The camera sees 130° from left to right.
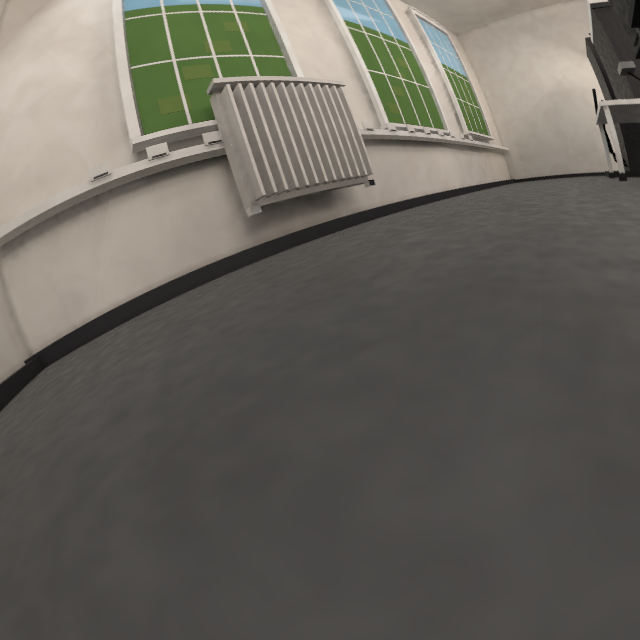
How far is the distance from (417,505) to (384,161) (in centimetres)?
300.0

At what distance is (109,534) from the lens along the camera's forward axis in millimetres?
104

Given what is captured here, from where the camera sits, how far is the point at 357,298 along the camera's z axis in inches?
15.12

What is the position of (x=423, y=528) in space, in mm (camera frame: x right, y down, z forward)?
(41, 82, 85)

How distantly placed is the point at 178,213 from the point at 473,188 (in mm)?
3930

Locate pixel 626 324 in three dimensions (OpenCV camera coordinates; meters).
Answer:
(0.233, 0.003, 0.124)

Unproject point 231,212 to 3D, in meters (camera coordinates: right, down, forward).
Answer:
(-0.590, -0.717, 1.734)

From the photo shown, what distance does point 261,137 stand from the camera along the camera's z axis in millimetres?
1457

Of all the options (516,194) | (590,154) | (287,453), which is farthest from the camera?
(590,154)

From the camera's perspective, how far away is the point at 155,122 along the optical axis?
1.259 m

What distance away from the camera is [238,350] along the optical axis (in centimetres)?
34.0

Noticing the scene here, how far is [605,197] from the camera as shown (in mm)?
650

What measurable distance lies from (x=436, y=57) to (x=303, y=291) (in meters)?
5.248

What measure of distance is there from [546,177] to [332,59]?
207.07 inches

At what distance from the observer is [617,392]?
0.293ft

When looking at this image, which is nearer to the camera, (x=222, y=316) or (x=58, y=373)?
(x=222, y=316)

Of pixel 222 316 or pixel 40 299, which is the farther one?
pixel 40 299

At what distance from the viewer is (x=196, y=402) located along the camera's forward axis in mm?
243

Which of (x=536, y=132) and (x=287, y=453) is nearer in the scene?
(x=287, y=453)

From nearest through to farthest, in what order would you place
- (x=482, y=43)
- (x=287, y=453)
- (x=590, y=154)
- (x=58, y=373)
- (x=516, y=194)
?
(x=287, y=453), (x=58, y=373), (x=516, y=194), (x=590, y=154), (x=482, y=43)

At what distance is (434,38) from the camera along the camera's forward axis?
2984 mm

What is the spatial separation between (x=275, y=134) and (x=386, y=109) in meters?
1.722

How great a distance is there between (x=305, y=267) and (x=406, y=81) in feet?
11.491
